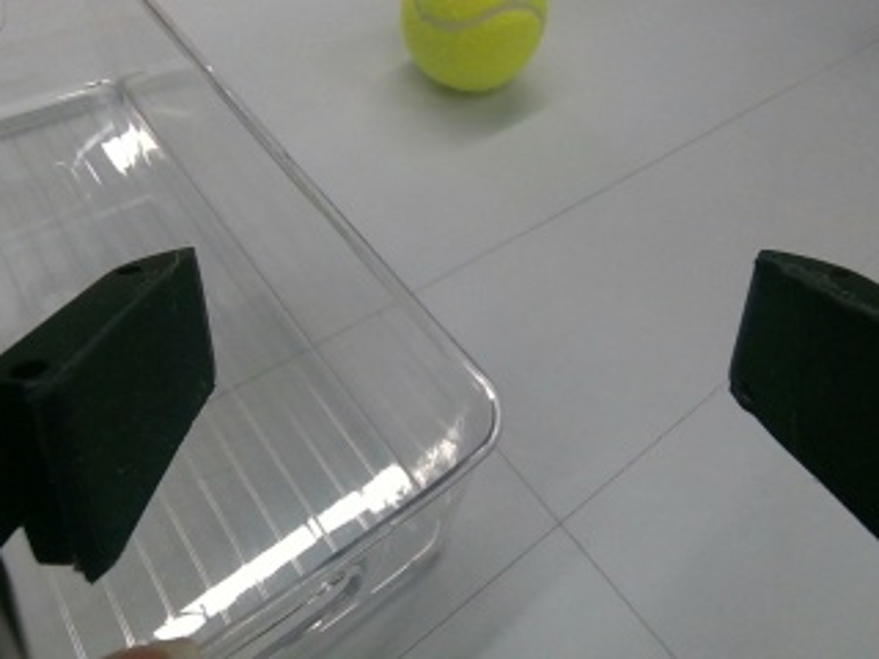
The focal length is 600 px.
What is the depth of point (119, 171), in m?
0.237
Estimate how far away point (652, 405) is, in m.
0.198
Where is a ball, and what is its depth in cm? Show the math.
Position in the image: (476, 42)
Edge pixels: (407, 46), (537, 46)
Size in pixels = 537 − 407 = 130 px
Actual size ≈ 5.7 cm
Distance from the camera = focal length × actual size ÷ size in pixels = 600 × 5.7 ÷ 130 = 26.3 cm
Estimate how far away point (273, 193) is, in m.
0.238
